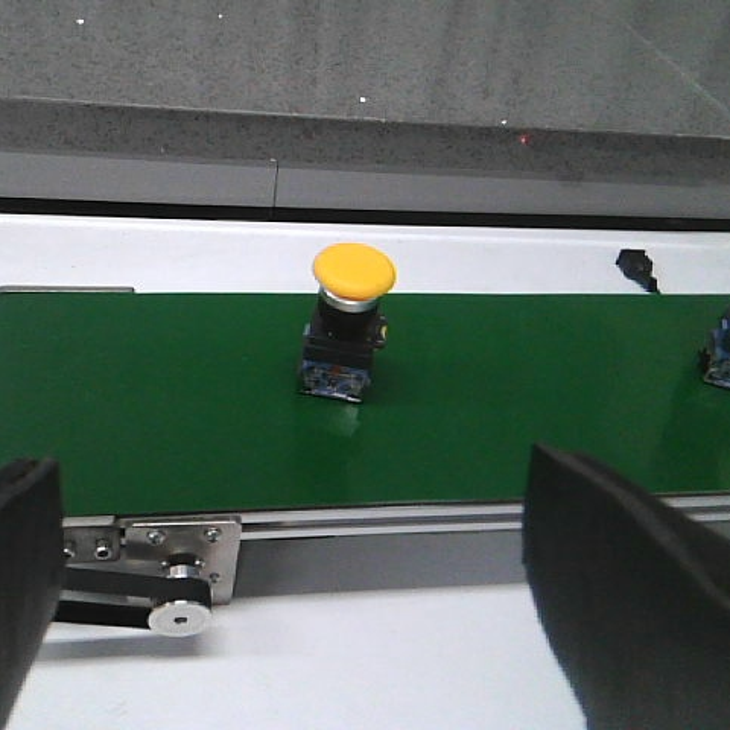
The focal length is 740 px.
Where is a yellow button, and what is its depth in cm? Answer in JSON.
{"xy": [356, 272], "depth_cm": 33.3}
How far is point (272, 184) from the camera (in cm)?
59.9
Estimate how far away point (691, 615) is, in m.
0.075
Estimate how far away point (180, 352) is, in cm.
39.1
